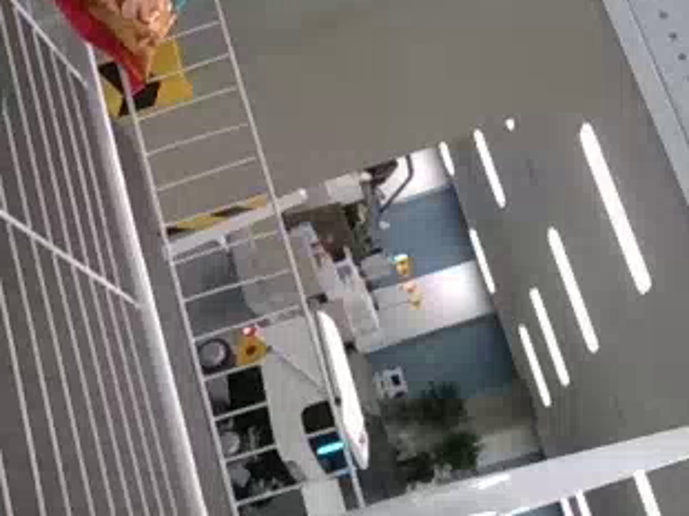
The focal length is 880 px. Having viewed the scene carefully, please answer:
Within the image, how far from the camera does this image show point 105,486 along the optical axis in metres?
0.41

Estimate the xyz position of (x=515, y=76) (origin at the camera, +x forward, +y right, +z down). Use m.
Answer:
(2.210, 0.424, -0.450)

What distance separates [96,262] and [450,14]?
4.959 feet

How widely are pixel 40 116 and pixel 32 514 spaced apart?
24.9cm

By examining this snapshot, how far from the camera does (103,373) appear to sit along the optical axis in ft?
1.48

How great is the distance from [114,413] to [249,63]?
1.46 m

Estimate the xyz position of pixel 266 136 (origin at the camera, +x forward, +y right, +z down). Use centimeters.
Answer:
(212.3, -18.6, -29.0)

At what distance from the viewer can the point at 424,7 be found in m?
1.82

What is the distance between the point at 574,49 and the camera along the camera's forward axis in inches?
85.38

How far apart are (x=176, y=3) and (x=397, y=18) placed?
4.346ft

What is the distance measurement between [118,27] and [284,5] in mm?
1263

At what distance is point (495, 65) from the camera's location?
2136 mm

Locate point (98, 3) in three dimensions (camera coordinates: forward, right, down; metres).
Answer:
(0.544, -0.150, -0.155)

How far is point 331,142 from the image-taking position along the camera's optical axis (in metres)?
2.25

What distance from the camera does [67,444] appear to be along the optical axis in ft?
1.25

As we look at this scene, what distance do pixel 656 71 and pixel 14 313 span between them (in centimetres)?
41.2

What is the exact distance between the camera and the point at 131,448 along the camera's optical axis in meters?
0.45

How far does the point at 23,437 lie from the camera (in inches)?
13.45
